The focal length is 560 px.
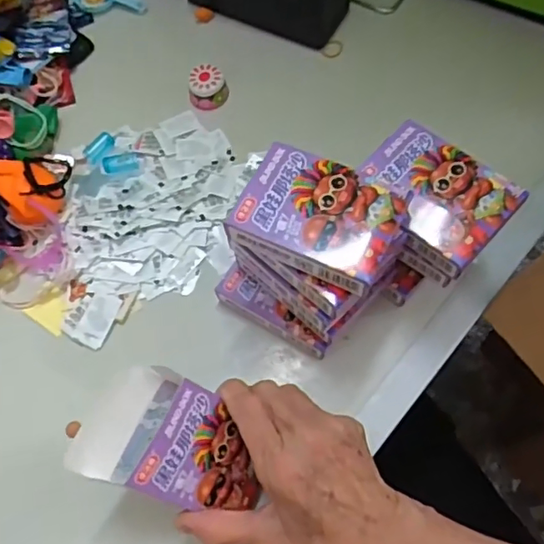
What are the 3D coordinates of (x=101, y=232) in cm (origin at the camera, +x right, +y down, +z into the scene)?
(-13.5, -3.1, 44.6)

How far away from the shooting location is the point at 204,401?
1.085 ft

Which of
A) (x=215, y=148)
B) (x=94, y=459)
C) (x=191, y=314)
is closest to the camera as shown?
(x=94, y=459)

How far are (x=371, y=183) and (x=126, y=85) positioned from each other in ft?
1.16

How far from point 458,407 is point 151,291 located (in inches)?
29.10

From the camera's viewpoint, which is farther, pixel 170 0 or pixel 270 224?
pixel 170 0

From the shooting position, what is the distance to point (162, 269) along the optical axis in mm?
441

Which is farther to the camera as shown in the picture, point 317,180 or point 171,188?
point 171,188

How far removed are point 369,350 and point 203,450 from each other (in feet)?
0.47

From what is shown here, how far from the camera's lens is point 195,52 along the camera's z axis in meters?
0.56

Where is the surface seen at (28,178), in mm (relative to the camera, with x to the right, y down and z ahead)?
(-187, -71, 434)

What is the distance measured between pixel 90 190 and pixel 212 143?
0.361ft

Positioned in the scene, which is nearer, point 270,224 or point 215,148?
point 270,224

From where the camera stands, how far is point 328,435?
1.021 feet

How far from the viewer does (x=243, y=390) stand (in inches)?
13.27

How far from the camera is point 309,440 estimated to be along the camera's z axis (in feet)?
1.01

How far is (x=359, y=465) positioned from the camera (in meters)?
0.32

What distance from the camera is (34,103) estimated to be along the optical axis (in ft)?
1.67

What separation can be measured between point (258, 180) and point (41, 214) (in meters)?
0.19

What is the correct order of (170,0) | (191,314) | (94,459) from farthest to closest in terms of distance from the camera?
(170,0), (191,314), (94,459)

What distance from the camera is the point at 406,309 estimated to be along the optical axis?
41.0 centimetres

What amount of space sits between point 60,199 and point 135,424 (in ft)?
0.72

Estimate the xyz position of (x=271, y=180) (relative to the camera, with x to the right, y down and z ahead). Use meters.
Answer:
(0.000, -0.054, 0.337)
